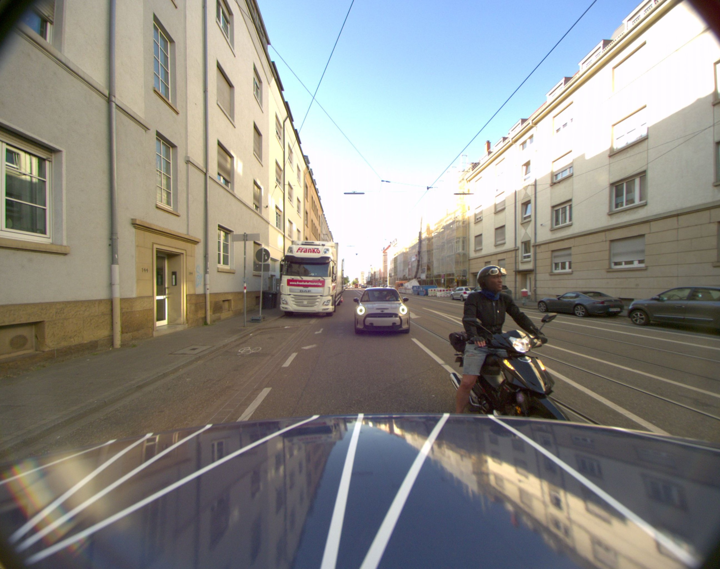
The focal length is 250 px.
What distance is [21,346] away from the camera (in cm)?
417

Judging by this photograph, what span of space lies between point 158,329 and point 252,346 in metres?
3.18

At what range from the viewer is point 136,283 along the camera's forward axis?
622cm

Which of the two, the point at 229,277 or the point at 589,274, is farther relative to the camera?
the point at 589,274

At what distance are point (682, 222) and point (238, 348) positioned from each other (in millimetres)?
18610

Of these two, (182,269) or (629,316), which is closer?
(182,269)

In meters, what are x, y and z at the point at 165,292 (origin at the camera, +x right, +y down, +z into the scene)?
(-5.99, 0.16, 7.74)

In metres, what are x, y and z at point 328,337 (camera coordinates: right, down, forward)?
(-1.08, 1.62, 8.24)

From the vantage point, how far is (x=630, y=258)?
1348cm

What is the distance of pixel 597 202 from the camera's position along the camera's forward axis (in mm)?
15121

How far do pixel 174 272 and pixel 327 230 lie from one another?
52990mm

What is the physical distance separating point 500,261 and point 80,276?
91.8 ft

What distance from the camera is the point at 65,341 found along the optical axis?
464 cm

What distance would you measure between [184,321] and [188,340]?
120 cm

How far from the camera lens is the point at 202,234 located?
906 centimetres

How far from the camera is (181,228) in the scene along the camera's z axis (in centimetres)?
798

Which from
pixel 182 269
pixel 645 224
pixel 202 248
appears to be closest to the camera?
pixel 182 269

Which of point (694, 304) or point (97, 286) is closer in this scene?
point (97, 286)

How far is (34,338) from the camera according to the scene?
426 cm

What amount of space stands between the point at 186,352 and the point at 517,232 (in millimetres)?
25023

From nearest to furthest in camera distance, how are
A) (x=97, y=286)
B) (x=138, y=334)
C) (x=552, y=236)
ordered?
(x=97, y=286), (x=138, y=334), (x=552, y=236)

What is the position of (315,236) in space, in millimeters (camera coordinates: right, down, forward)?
(-6792, -7435, 37026)

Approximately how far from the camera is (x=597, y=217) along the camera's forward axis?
1507cm
